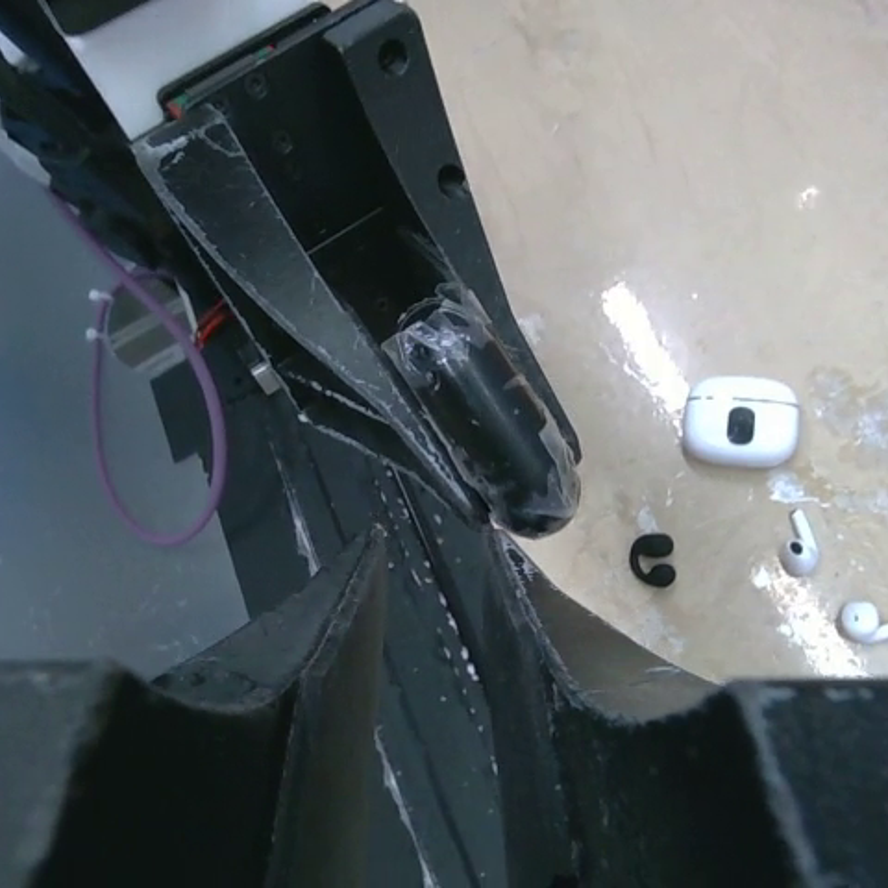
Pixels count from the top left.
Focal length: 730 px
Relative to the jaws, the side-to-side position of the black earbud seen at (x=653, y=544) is 11 centimetres to the right.
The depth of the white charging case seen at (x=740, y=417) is 35 centimetres.
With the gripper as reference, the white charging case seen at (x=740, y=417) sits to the right.
